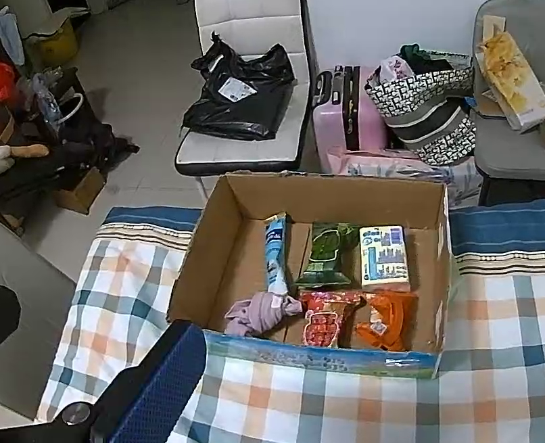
Give me the depth of the blue tube at pixel (x=276, y=253). -> Approximately 620 mm
How far does the camera sit from the orange packet at pixel (x=388, y=319)? -> Approximately 499 mm
Tell me the distance from the camera to the green packet at pixel (x=325, y=255). -> Approximately 575 mm
